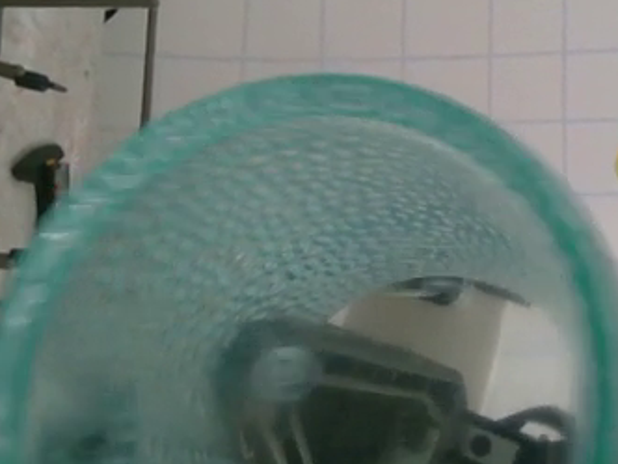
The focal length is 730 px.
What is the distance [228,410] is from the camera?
9.7 cm

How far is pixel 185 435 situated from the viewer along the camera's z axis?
0.093 meters

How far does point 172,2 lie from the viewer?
75.5 centimetres

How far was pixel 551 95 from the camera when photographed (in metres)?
0.701

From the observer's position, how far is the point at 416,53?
2.364 ft

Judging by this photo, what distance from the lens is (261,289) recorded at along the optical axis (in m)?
0.097

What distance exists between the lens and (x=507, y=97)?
2.320 ft

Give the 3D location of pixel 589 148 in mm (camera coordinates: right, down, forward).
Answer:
(277, -82, 695)

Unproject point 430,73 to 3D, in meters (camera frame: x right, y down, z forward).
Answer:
(0.123, -0.159, 0.718)

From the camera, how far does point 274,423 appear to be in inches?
3.89

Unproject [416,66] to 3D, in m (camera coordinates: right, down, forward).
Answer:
(0.108, -0.167, 0.720)

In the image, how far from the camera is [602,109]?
2.276 feet
